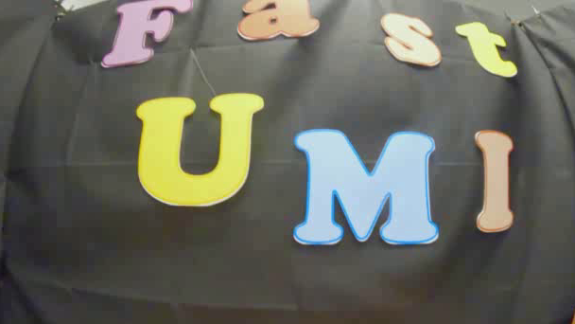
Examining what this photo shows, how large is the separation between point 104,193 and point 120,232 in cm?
14.0

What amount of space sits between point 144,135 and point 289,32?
1.913 feet

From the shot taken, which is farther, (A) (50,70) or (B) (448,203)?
(A) (50,70)

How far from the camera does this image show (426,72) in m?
0.858

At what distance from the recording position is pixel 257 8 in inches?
36.95

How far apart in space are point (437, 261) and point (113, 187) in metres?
0.956

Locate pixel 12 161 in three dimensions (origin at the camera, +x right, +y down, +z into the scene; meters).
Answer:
(-0.965, -0.061, 0.751)

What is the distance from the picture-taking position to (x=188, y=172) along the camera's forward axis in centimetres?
79.7

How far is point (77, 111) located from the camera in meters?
0.831

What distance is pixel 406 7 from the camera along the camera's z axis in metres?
0.930

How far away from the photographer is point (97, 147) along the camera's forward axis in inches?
31.24

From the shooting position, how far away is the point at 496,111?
820 mm

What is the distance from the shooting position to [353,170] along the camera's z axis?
0.798 metres

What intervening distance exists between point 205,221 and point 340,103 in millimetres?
527

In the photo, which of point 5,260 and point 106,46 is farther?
point 106,46

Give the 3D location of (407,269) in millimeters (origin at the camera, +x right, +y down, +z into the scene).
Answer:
(336, 315, 732)

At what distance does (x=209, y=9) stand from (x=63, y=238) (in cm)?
99.3

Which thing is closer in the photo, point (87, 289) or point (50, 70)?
point (87, 289)

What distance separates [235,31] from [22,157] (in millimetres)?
886

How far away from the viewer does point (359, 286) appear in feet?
2.372

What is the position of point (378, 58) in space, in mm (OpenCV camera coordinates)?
(289, -377, 875)
